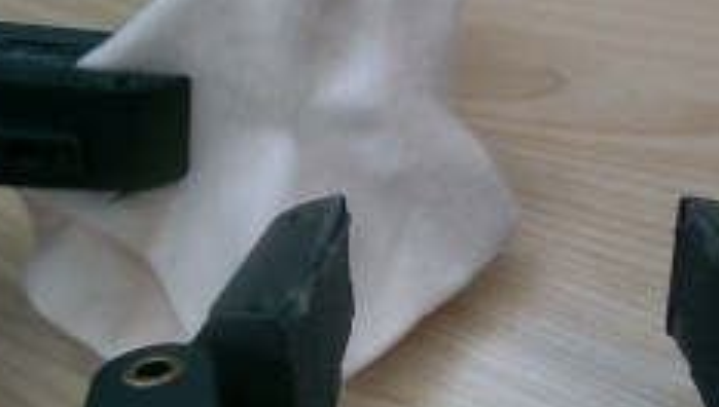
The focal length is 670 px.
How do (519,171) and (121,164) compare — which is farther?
(519,171)

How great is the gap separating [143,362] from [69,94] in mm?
55

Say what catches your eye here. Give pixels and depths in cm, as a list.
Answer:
- pale sock (331, 106): 12.3 cm

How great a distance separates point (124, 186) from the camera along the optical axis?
0.124 m

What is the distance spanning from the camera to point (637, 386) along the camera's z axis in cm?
12.6

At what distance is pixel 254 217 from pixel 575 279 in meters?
0.070

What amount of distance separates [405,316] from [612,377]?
1.72 inches

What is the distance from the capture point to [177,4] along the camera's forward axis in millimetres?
118

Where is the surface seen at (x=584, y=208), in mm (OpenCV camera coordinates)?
(54, 1, 154)

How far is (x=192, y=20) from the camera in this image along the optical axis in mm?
119

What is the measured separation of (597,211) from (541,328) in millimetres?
32

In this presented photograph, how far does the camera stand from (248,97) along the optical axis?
0.127 metres

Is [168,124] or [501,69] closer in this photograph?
[168,124]

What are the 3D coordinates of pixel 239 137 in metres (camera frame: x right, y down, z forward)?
(-0.022, -0.012, 0.130)

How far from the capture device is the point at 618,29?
0.603 ft

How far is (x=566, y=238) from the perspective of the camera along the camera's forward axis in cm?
15.2

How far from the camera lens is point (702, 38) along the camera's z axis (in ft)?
0.562

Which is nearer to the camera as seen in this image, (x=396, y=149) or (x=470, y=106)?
(x=396, y=149)
